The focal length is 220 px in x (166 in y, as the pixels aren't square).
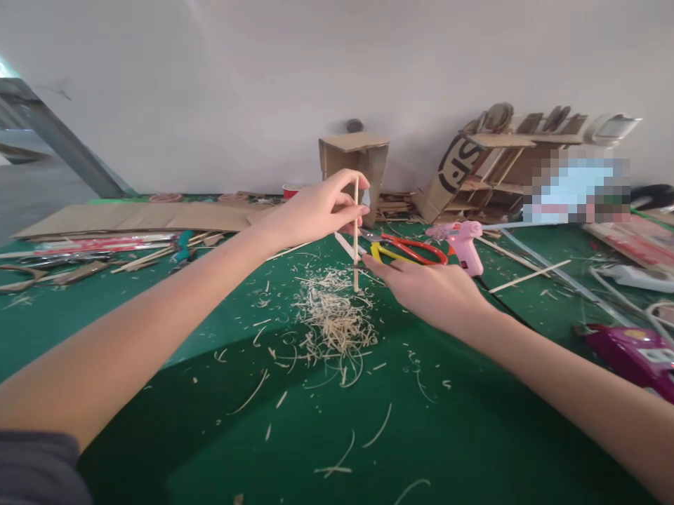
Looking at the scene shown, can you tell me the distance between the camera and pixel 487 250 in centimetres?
39.5

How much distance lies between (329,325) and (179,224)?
0.374 m

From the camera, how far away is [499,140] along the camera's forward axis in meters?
0.326

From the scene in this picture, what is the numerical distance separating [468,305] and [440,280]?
0.037 metres

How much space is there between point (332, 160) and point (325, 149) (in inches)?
0.92

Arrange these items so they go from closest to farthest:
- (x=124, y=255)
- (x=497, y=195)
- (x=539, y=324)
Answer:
(x=539, y=324), (x=124, y=255), (x=497, y=195)

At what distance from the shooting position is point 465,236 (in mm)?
314

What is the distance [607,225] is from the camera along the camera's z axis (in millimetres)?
445

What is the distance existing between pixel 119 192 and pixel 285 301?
619mm

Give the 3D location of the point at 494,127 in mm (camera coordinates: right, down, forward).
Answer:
(237, -250, 333)

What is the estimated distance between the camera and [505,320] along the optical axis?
202mm

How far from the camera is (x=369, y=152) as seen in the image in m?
0.341

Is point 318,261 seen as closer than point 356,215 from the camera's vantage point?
No

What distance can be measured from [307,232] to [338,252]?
0.182 m

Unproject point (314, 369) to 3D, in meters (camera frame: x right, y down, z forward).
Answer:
(-0.023, 0.154, 0.218)

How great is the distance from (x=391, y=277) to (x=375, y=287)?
3.17 inches

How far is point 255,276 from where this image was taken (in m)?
0.333

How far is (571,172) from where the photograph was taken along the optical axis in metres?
0.444

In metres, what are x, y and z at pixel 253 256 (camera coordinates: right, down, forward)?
(-0.071, 0.005, 0.186)

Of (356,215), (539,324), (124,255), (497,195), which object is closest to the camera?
(356,215)

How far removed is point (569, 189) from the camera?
1.471ft

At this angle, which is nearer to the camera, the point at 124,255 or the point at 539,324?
the point at 539,324

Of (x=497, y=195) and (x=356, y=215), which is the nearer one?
(x=356, y=215)
